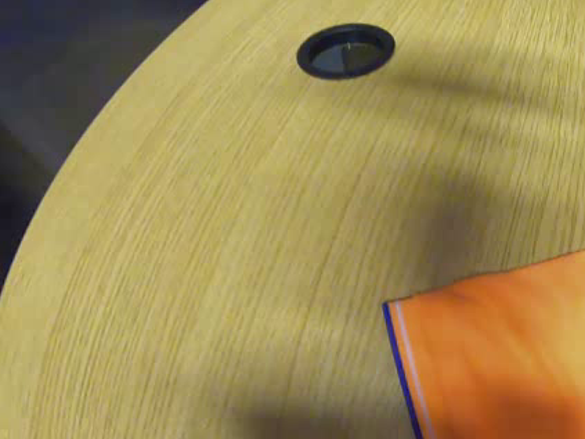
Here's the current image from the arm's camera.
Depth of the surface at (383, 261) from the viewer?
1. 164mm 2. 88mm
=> 1. 164mm
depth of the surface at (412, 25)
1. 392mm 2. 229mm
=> 2. 229mm
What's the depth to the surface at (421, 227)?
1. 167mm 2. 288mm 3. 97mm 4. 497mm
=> 1. 167mm
